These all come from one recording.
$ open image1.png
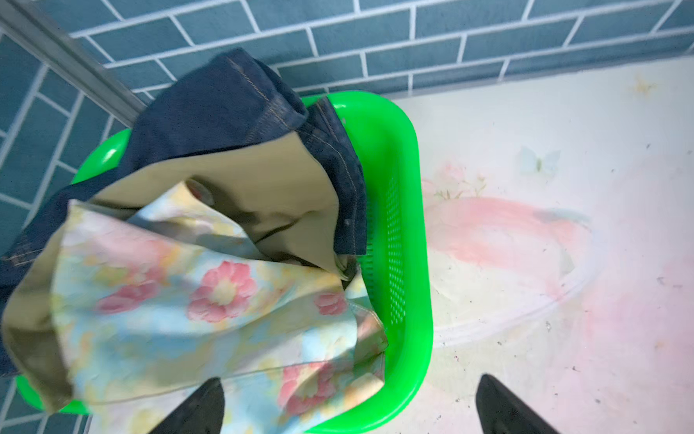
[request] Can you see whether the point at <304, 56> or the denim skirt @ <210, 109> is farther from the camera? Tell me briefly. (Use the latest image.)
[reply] Farther: the point at <304, 56>
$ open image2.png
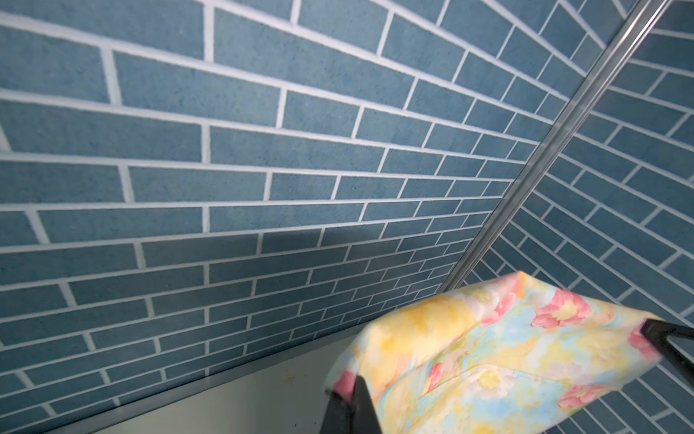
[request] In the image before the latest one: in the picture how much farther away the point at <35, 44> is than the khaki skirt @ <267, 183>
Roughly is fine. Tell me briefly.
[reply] About 9 cm further away.
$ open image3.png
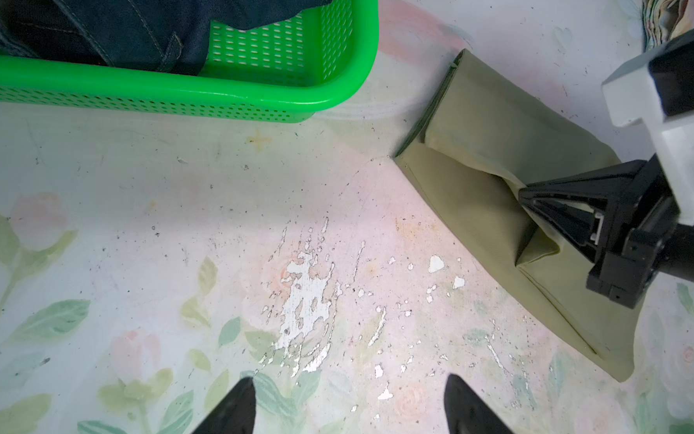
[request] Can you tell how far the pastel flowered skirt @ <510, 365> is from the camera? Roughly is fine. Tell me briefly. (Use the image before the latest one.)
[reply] Roughly 22 cm.
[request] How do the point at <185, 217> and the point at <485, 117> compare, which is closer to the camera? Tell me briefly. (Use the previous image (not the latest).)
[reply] The point at <185, 217>, it seems.
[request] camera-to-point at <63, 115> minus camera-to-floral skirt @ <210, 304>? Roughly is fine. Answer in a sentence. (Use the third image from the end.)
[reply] The point at <63, 115> sits 16 cm further back.
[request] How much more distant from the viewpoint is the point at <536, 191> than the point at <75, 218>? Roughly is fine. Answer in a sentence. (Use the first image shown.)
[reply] The gap is 10 cm.
